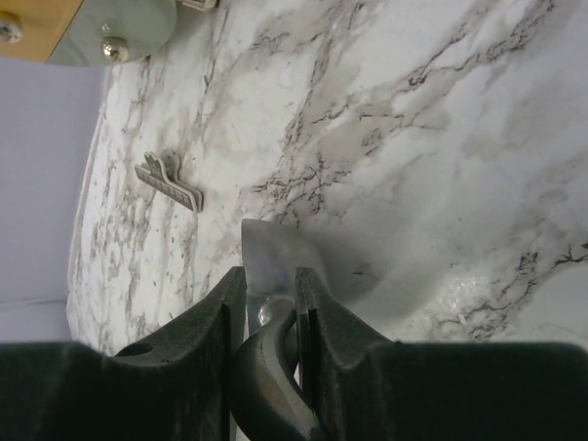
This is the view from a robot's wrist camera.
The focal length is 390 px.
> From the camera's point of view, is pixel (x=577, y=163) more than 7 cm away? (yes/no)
yes
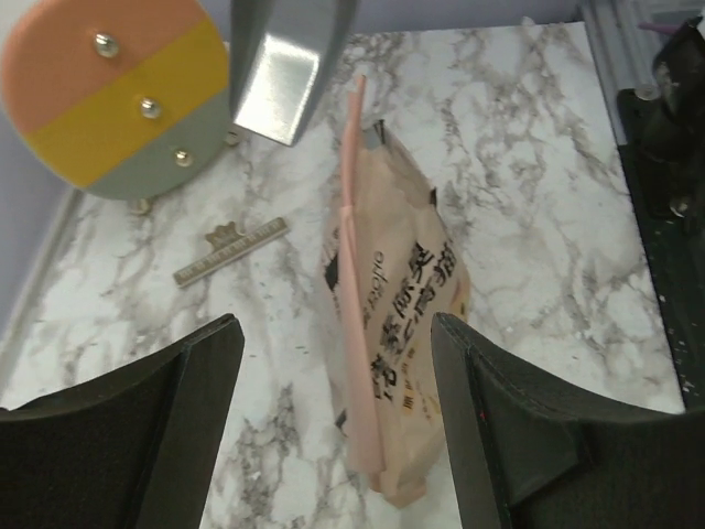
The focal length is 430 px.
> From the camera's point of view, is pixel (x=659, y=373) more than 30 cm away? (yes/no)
yes
